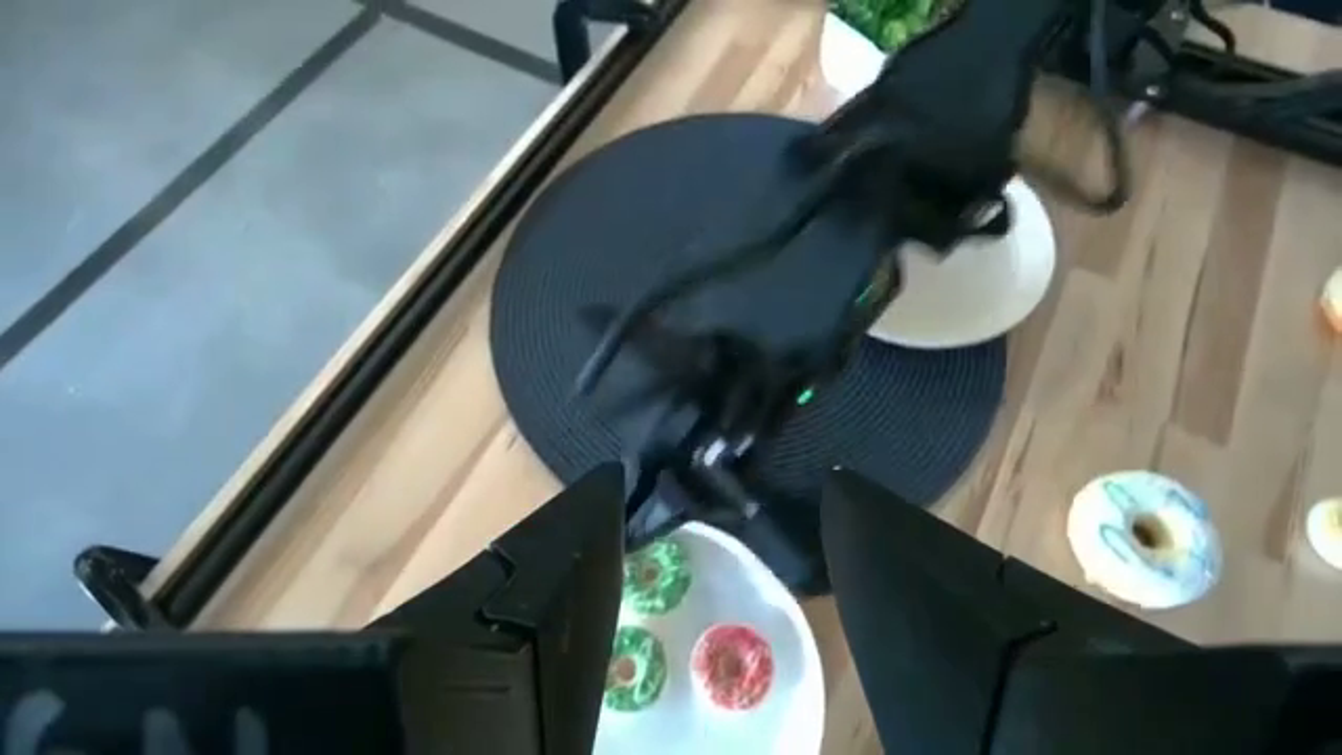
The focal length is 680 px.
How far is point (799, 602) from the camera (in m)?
0.42
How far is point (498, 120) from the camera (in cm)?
174.6
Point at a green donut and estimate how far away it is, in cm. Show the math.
Position in the image: (636, 672)
Edges: (629, 712), (645, 630)
Size in the image = sqrt((645 - 629)^2 + (712 - 630)^2) = 84 px
Actual size: about 4.4 cm
Distance = focal length * actual size / size in the image = 680 * 4.4 / 84 = 35.6 cm
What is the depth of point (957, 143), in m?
0.28
